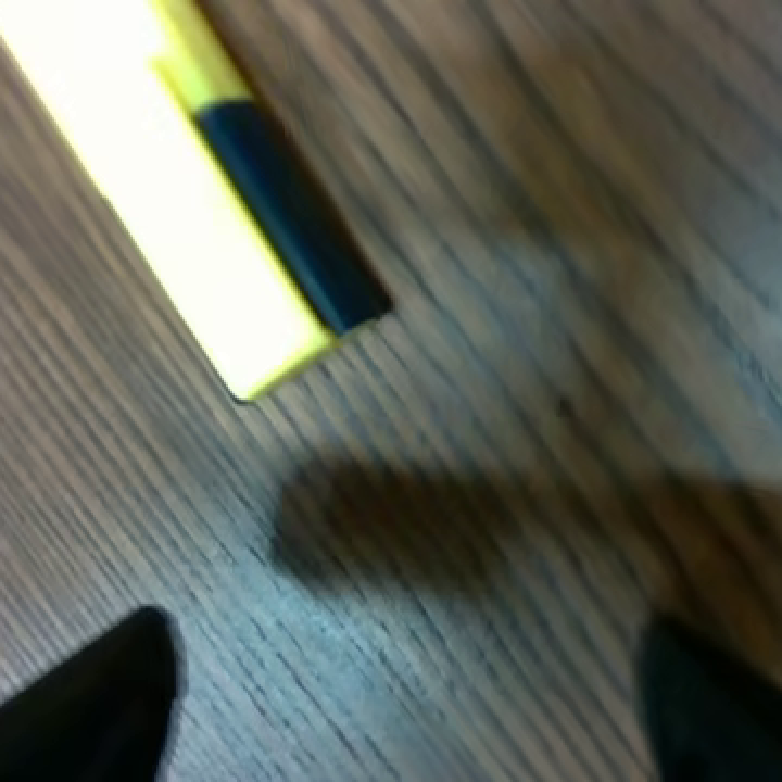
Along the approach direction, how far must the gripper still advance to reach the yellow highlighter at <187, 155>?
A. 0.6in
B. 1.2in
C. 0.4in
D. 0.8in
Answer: B
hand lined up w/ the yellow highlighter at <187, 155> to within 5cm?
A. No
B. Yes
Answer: A
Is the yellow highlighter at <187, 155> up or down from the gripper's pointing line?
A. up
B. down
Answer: A
